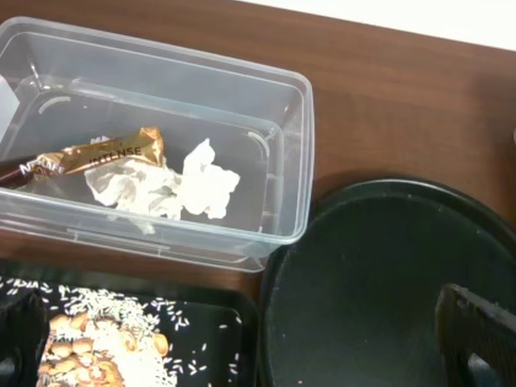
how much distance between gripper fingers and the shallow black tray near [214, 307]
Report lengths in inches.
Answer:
13 inches
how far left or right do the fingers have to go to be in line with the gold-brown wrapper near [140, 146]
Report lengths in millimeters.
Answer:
left: 105 millimeters
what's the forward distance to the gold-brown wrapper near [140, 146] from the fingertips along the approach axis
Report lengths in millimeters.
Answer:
301 millimeters
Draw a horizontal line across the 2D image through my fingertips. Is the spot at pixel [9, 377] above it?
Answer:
no
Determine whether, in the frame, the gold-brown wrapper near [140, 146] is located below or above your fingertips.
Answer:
above
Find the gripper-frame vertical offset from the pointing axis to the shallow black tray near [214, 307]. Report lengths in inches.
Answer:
down: 9 inches
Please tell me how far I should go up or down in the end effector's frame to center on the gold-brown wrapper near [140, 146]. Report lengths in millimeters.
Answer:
down: 88 millimeters
